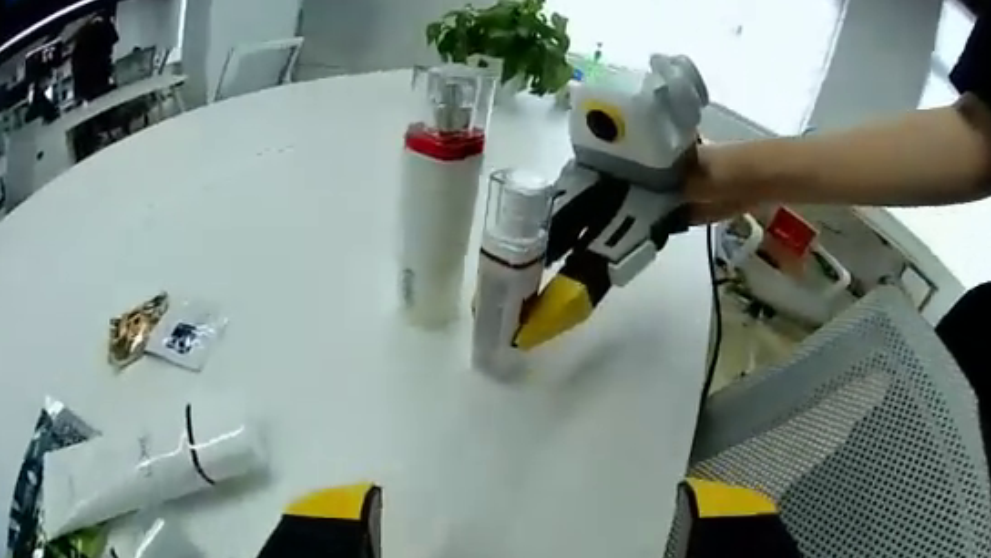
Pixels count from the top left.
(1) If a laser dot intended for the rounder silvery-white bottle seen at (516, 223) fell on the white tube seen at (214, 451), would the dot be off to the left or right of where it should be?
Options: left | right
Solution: left
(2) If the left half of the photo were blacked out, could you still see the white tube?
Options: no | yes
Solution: no
